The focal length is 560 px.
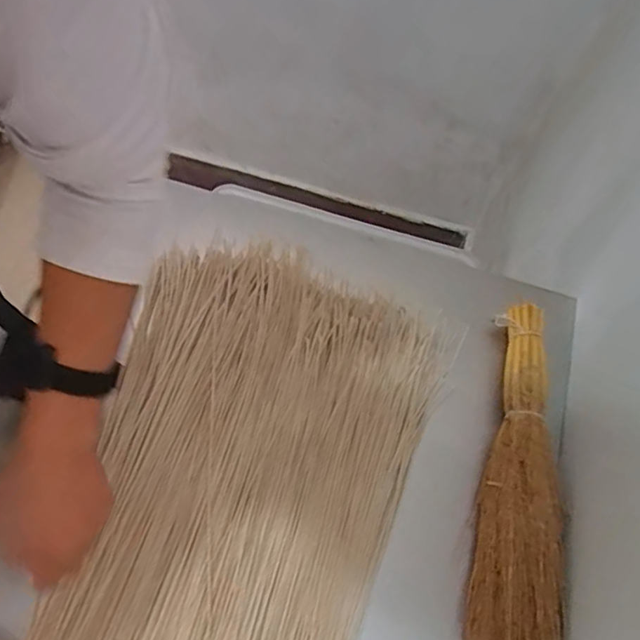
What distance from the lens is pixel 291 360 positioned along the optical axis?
25.86 inches

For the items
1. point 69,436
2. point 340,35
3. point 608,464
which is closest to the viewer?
point 69,436

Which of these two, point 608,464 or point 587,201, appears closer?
point 608,464

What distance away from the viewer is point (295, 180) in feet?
5.422

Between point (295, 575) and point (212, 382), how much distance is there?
22.5 cm

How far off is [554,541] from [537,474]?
0.069 meters

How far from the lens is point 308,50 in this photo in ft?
4.505

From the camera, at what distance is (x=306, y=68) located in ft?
4.638

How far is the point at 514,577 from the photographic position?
53.7cm

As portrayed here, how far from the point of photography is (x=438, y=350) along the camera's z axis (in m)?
0.700

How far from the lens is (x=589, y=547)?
1063mm

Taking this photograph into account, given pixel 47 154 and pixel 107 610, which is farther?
pixel 107 610

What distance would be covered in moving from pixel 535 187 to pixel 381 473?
101.3 centimetres

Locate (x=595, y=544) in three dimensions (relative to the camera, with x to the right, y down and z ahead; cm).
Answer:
(51.2, 42.2, 106.0)

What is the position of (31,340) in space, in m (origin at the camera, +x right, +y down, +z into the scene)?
(-0.225, 0.016, 0.418)

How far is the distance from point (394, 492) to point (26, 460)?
37.0 centimetres

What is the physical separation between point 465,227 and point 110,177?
1.332m

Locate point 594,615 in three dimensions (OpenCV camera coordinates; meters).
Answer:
(0.518, 0.564, 1.064)

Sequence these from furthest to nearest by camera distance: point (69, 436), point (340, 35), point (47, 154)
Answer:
point (340, 35) → point (69, 436) → point (47, 154)

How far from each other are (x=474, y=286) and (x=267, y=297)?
0.331m

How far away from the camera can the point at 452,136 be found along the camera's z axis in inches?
54.32

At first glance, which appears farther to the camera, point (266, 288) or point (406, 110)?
point (406, 110)

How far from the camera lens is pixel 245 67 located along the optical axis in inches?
56.86
